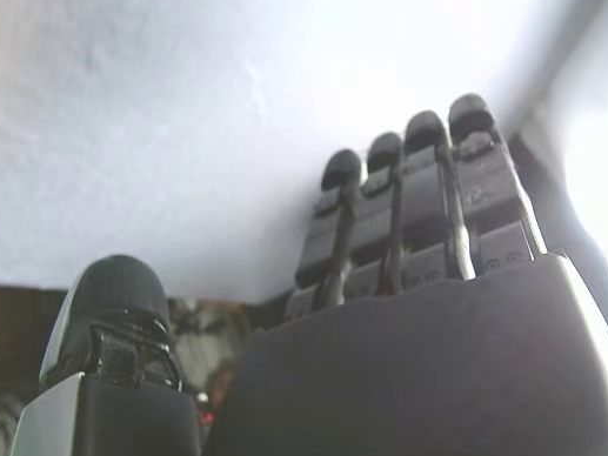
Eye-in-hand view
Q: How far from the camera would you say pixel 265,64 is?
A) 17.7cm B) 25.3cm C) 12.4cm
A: B
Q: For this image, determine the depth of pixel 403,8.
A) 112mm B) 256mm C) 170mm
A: B
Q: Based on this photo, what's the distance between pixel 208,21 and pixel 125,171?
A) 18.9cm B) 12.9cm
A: B
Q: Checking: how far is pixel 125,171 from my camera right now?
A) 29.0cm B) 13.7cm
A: A
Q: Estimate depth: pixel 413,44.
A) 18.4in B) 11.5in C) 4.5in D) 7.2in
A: B
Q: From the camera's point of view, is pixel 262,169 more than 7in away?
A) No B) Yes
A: B
